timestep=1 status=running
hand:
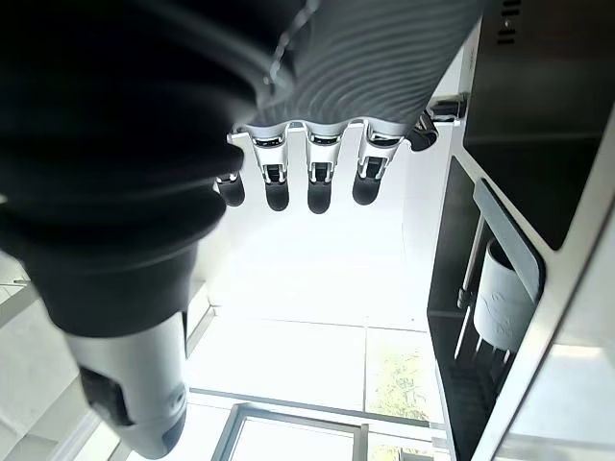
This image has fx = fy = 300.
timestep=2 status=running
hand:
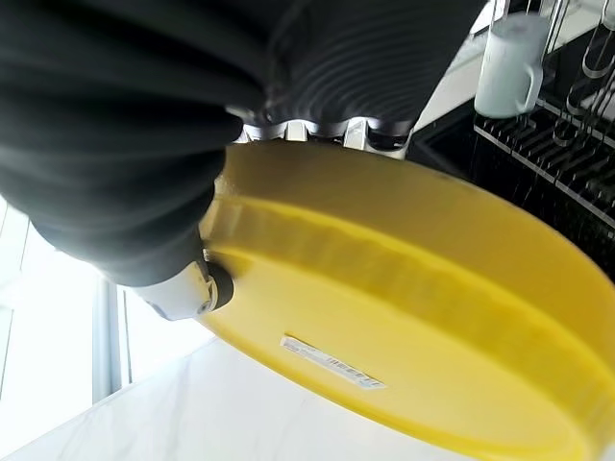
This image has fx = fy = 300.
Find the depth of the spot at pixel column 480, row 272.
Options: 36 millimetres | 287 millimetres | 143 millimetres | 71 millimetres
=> 71 millimetres
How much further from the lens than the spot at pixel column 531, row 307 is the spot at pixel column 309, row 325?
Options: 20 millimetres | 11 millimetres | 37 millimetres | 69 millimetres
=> 69 millimetres
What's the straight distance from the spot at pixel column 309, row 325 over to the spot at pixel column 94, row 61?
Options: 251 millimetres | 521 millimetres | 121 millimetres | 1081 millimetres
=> 121 millimetres
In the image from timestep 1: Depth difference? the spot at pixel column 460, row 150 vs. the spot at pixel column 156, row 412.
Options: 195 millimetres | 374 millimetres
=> 374 millimetres
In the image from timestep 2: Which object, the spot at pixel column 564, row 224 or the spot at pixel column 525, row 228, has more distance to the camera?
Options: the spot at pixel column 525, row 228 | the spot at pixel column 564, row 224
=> the spot at pixel column 564, row 224
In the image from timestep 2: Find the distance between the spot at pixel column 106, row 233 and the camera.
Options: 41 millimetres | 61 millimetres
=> 61 millimetres
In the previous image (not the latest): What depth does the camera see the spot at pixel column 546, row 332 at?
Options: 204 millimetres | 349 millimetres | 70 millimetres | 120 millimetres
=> 204 millimetres
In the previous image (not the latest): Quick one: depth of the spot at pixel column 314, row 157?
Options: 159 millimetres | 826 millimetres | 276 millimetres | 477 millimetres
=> 159 millimetres
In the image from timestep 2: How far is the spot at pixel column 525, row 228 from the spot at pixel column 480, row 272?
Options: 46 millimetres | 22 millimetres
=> 22 millimetres
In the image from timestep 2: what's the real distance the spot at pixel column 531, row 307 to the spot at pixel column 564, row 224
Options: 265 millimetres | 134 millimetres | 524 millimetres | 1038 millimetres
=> 524 millimetres
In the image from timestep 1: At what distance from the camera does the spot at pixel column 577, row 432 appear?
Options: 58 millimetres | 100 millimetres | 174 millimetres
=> 174 millimetres
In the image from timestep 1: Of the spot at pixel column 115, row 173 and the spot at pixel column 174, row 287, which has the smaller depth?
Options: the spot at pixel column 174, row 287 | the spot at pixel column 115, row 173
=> the spot at pixel column 115, row 173
